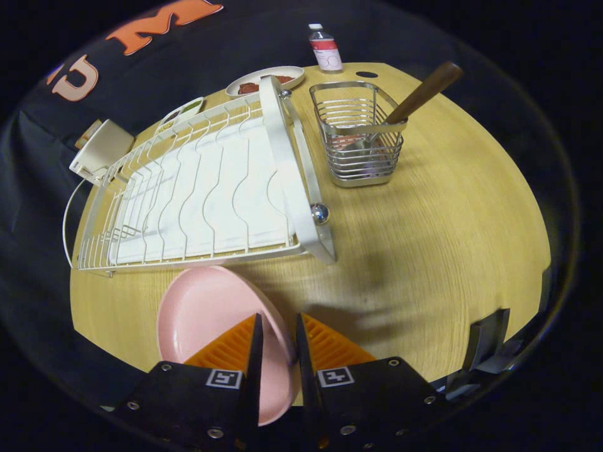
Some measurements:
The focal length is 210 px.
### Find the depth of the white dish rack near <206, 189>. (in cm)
Close to 25.7 cm.

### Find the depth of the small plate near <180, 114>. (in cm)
Close to 39.1 cm.

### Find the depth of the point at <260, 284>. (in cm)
Close to 19.6 cm.

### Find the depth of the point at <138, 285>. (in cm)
Close to 23.0 cm.

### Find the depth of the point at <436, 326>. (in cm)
Close to 13.8 cm.

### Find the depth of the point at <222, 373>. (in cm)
Close to 5.8 cm.

